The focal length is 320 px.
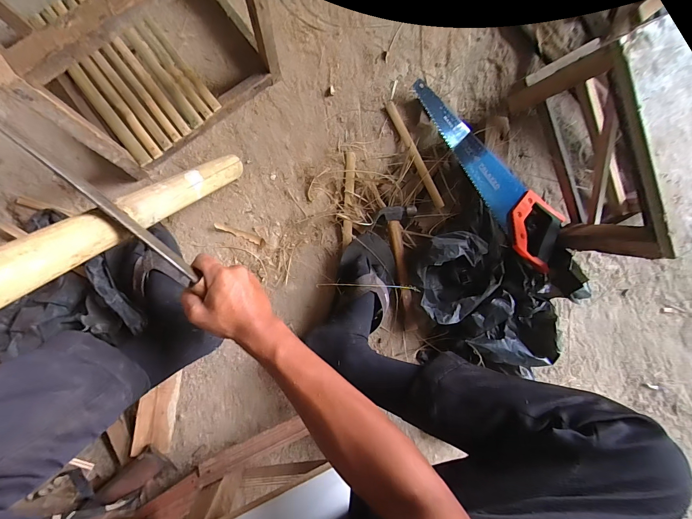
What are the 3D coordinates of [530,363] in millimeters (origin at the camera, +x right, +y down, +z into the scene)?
(329, 184, 579)

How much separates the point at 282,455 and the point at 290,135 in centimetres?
61.2

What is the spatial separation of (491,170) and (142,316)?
674mm

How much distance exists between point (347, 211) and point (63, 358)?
0.464m

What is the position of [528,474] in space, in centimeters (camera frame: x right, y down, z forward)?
(20.7, 24.4, 36.8)

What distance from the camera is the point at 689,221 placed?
0.478 m

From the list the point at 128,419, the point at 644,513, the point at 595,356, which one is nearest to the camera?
the point at 644,513

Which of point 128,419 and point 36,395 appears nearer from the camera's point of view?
point 36,395

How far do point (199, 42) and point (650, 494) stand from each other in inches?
35.70

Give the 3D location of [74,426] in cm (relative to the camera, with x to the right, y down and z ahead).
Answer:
(-28.5, 17.5, 34.1)

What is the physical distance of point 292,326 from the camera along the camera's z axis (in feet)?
2.063

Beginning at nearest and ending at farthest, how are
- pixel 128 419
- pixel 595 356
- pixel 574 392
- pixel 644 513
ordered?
pixel 644 513, pixel 574 392, pixel 128 419, pixel 595 356

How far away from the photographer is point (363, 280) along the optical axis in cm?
57.4

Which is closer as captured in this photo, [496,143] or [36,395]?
[36,395]

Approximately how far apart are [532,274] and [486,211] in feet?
0.509

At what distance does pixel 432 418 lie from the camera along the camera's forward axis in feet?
1.445

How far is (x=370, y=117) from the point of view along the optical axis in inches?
24.85

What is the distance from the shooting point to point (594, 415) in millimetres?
375

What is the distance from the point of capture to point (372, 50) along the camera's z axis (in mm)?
639

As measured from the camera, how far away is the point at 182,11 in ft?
1.991

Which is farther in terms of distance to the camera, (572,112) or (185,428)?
(572,112)

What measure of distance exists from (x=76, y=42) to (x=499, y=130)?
66.7 cm

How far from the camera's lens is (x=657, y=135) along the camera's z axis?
44.4cm
